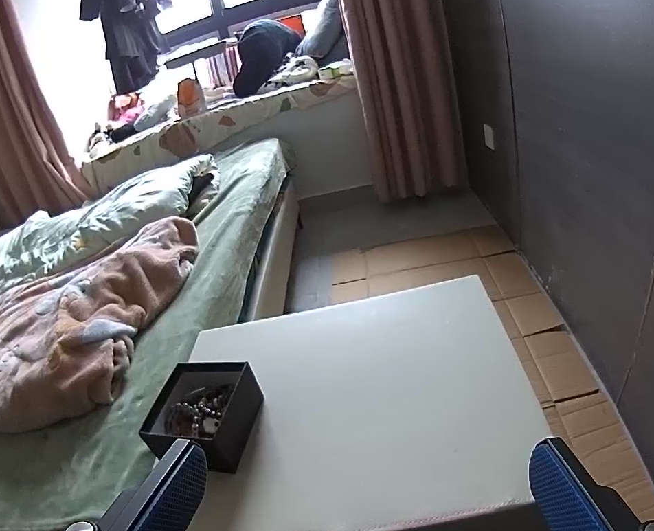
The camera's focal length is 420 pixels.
depth of the spot at (25, 152)
~183.0cm

Depth-wise, which is further back, the spot at (402, 88) or the spot at (108, 365)?
the spot at (402, 88)

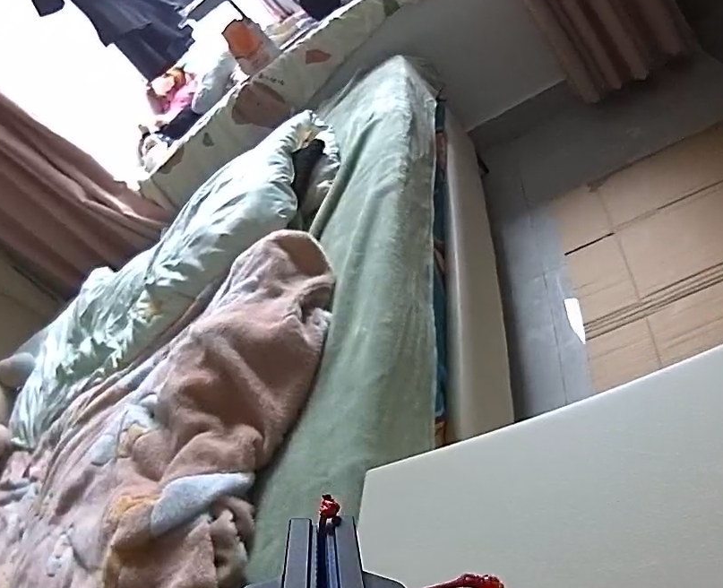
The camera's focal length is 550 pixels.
depth of the spot at (26, 57)
~195.4cm

Depth-wise, which is further back, the spot at (324, 328) or the spot at (586, 29)?
the spot at (586, 29)

